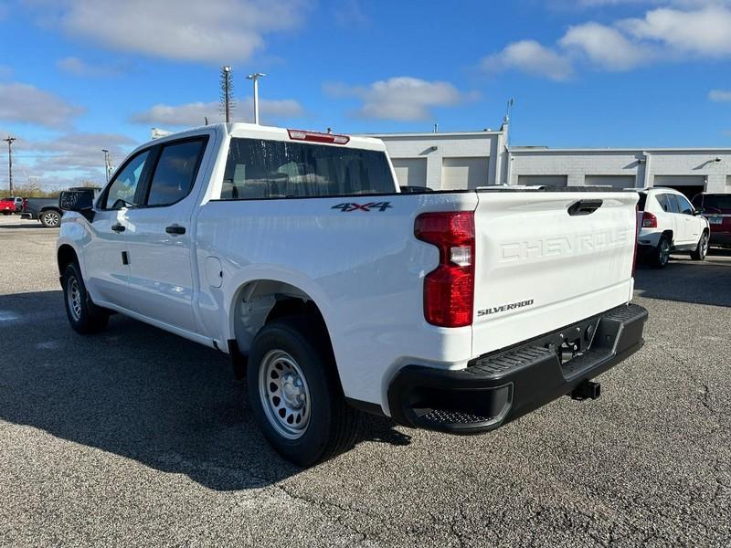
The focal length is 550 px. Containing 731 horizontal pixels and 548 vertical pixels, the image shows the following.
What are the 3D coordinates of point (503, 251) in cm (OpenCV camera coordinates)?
(64, -10, 256)

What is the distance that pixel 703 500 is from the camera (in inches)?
113

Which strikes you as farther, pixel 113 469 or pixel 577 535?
pixel 113 469

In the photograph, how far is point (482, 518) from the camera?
2.71 metres

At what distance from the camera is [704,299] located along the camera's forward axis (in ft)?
28.3

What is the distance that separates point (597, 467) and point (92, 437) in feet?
10.3

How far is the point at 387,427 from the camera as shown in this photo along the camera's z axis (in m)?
3.74

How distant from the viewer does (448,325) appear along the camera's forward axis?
240cm

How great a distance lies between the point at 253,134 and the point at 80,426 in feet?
7.83

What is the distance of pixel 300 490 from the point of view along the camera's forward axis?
296cm

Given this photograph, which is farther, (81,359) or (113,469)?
(81,359)

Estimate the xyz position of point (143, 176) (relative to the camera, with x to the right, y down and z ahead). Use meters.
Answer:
(-1.92, -0.84, 4.80)

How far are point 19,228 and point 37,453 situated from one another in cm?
2739

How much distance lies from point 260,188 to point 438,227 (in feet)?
7.11

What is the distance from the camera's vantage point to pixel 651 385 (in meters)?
4.60

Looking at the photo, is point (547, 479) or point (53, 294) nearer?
point (547, 479)

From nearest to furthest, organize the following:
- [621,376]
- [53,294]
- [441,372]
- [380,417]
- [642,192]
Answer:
[441,372] → [380,417] → [621,376] → [53,294] → [642,192]

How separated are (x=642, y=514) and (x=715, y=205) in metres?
15.0

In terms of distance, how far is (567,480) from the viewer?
3.07 metres

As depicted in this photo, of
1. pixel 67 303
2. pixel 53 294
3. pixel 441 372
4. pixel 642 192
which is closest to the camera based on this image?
pixel 441 372

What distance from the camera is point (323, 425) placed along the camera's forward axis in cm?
293

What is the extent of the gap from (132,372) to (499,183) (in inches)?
1194

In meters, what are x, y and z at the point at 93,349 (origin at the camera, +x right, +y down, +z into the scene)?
(-2.78, 0.77, 5.66)
